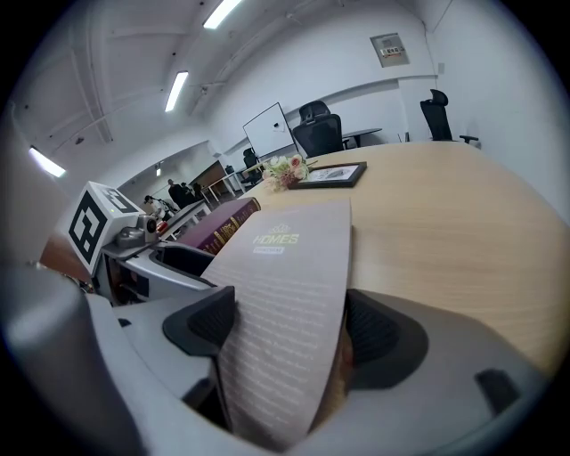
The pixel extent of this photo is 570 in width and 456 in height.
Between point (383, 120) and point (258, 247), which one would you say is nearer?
point (258, 247)

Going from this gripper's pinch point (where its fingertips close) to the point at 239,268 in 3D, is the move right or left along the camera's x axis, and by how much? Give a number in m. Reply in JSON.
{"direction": "left", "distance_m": 0.049}

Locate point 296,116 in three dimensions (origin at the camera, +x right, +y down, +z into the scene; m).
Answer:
(0.126, -2.223, 2.294)

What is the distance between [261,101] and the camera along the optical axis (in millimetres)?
2272

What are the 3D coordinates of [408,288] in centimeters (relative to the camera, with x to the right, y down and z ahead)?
(10.9, 5.8, 9.3)

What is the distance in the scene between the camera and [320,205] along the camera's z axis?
184 mm

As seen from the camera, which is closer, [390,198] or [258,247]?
[258,247]

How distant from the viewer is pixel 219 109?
9.251 ft

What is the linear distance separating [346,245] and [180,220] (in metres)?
1.41

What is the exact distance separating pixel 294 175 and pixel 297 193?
0.288 ft

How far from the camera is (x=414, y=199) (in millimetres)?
174

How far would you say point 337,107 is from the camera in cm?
183.8

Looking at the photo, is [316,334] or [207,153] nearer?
[316,334]

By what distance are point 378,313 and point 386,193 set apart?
236 millimetres

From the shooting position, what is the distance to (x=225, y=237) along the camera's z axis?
0.26 meters

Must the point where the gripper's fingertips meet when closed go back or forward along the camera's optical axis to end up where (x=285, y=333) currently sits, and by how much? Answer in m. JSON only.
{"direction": "back", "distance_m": 0.032}

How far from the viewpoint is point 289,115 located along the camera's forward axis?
2.33 meters

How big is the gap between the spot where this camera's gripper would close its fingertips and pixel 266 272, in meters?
0.03

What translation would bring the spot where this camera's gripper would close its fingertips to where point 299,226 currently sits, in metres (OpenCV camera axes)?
(0.019, -0.052, 0.057)

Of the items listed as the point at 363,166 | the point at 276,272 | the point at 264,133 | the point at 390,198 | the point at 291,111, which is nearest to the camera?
the point at 276,272

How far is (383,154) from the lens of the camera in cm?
39.6

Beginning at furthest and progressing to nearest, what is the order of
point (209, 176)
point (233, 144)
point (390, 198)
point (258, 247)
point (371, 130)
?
point (209, 176), point (233, 144), point (371, 130), point (390, 198), point (258, 247)

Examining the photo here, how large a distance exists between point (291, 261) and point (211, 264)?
0.11m

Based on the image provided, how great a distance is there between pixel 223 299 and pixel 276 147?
3.27 m

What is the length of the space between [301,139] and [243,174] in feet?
9.21

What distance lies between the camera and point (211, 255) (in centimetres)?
18.1

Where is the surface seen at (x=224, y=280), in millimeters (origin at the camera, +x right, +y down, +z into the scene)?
(-74, 62, 138)
